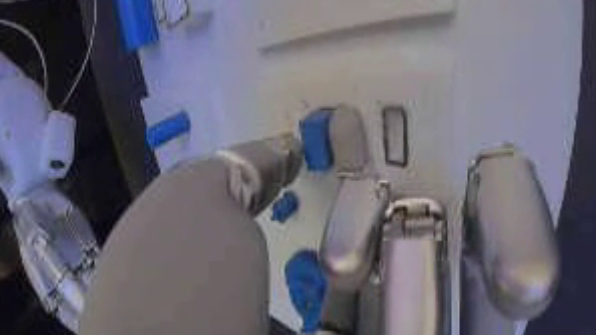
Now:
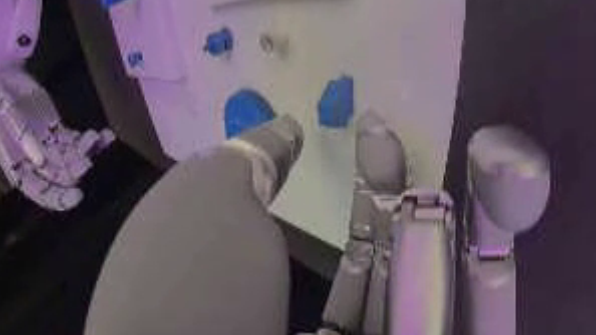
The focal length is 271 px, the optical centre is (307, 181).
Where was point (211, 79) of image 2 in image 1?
[272, 234]
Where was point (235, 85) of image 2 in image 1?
[296, 246]
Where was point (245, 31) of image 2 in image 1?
[318, 205]
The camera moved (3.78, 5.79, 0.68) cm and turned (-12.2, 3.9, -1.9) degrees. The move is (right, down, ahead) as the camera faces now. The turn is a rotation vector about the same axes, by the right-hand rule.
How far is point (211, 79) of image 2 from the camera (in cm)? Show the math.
Match in image 1: (272, 234)
Lens distortion: too large to triangulate
Depth by eye: about 22.3 cm
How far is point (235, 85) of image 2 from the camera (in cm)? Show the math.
Match in image 1: (296, 246)
Lens distortion: too large to triangulate
Depth by eye: about 20.8 cm
